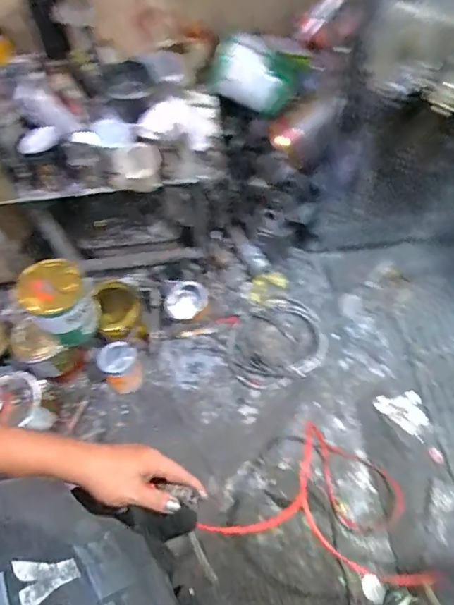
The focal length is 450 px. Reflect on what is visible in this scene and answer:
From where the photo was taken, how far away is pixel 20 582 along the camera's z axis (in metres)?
0.271

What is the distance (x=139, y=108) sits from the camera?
1.088 m

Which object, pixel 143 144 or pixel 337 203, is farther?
pixel 337 203

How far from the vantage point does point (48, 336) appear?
1.324 m

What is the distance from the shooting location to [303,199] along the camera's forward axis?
4.754 feet

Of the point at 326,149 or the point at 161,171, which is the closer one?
the point at 161,171

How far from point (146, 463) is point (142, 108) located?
2.881 ft

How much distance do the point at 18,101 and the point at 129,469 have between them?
989 mm

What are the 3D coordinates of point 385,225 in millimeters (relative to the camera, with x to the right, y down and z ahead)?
(558, -270, 1578)

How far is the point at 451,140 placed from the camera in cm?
122.8

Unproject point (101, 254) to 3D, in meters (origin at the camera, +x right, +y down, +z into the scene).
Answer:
(-0.430, -0.163, 1.530)

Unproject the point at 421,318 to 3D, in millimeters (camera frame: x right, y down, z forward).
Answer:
(660, 54, 1517)

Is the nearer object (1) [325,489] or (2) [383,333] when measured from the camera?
(1) [325,489]

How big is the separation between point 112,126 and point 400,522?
1312 mm

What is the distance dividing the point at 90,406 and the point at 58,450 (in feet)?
3.305

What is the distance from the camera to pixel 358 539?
126.6 cm

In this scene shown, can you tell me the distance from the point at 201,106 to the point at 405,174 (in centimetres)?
62.2

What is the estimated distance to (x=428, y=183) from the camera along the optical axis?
4.548 ft

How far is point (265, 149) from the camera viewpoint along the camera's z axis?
4.622ft

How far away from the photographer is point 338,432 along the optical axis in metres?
1.394

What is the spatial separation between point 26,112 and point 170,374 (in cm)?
86.8

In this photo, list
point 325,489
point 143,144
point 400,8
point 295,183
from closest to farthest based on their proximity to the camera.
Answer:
point 400,8
point 143,144
point 325,489
point 295,183

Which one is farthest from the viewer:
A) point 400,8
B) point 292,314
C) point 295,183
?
point 292,314
